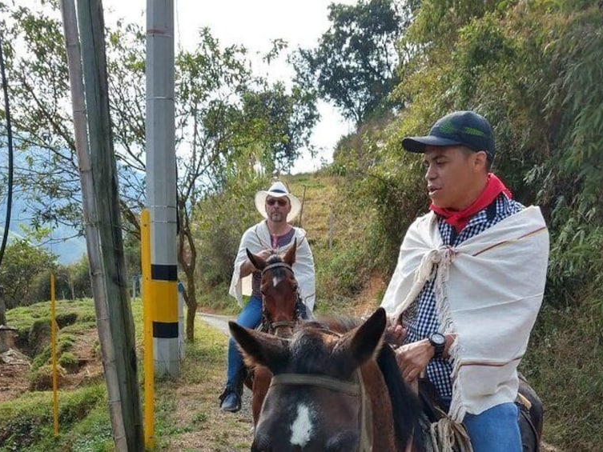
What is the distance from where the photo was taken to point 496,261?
2227mm

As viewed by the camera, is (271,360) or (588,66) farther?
(588,66)

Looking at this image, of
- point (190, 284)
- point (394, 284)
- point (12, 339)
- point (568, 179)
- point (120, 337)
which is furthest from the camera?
point (12, 339)

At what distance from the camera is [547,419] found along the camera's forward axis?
576cm

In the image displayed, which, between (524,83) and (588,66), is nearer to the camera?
(588,66)

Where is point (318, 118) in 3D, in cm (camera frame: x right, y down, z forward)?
(120, -768, 3701)

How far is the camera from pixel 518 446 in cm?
223

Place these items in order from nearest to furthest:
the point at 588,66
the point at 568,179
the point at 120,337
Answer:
1. the point at 120,337
2. the point at 588,66
3. the point at 568,179

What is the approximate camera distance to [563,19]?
5.90 meters

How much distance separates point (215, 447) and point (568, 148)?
5.19 metres

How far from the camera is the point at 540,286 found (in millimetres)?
2236

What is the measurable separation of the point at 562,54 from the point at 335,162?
5.23m

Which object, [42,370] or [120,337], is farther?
[42,370]

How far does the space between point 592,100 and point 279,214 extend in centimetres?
364

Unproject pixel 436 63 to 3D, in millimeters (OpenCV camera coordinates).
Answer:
(2473, -2971, 9471)

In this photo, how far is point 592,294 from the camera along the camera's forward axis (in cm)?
569

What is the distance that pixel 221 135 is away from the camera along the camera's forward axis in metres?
9.82

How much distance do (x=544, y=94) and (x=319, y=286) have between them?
11.5 metres

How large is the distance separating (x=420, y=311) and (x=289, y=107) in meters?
8.18

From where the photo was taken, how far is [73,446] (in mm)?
5911

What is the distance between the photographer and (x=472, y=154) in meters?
2.38

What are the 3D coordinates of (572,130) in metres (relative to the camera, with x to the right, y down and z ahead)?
(3.13, -1.10, 5.99)

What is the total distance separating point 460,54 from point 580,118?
214cm
